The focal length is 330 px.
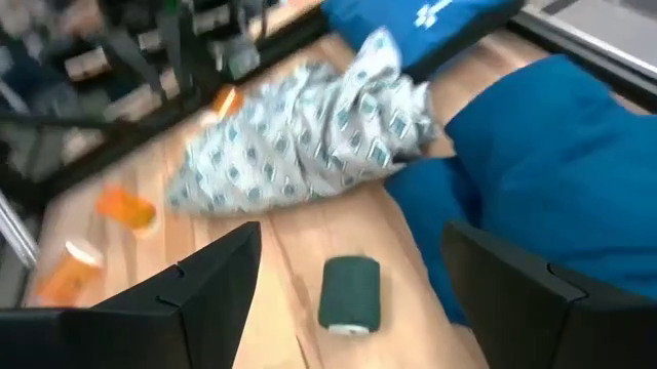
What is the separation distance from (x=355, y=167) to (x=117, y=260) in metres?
0.343

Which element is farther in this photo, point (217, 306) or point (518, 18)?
point (518, 18)

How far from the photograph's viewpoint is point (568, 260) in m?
0.181

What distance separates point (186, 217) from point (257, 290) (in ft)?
0.511

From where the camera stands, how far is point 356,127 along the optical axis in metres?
0.284

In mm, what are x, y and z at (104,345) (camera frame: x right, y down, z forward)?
(-28, 21, 42)

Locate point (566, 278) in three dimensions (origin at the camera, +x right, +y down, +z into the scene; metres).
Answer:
(0.047, 0.019, 0.065)

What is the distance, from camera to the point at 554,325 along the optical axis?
0.198ft

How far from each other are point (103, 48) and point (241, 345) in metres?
0.309

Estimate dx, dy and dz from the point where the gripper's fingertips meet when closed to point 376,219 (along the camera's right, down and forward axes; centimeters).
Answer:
(3.7, 1.7, 21.3)

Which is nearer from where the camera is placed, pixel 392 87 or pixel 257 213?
pixel 392 87

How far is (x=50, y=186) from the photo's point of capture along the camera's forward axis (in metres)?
0.558

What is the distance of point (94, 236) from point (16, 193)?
186 mm

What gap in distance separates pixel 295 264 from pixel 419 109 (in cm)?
18.8

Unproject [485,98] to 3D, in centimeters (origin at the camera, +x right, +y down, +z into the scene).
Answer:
(12.7, -6.7, 26.6)

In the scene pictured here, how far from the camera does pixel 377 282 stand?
0.264m

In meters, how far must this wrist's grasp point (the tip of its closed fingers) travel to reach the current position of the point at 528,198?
0.147

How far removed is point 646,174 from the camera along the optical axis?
0.604 ft

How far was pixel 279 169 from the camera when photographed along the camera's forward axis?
32.7 centimetres

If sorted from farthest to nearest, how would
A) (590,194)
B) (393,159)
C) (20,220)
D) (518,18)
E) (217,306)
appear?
(20,220) > (518,18) > (393,159) > (590,194) > (217,306)

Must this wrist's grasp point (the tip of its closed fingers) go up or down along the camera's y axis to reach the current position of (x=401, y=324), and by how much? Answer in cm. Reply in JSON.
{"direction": "down", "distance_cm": 9.5}

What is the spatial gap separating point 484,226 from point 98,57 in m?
0.376

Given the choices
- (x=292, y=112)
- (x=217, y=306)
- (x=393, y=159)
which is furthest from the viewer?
(x=292, y=112)

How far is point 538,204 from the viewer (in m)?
0.198

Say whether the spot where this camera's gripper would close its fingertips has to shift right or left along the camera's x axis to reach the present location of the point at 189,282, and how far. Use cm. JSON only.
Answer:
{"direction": "left", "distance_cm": 3.8}

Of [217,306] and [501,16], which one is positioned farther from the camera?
[501,16]

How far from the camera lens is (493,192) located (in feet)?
0.735
